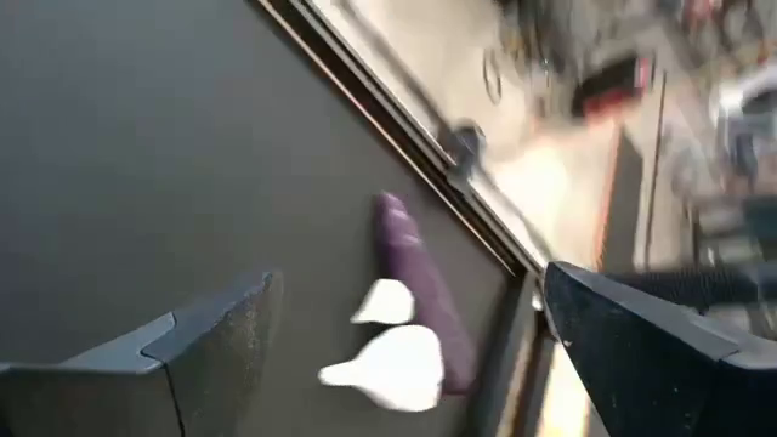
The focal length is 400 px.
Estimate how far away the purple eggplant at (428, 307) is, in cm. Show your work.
True span: about 18.0 cm
Endpoints: (377, 203), (469, 390)
Apparent span = sqrt((469 - 377)^2 + (390 - 203)^2) = 208 px
Distance = focal length * true span / apparent span = 400 * 18.0 / 208 = 34.6 cm
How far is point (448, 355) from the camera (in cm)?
32.5
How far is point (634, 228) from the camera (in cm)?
292.1
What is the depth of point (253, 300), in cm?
8.7
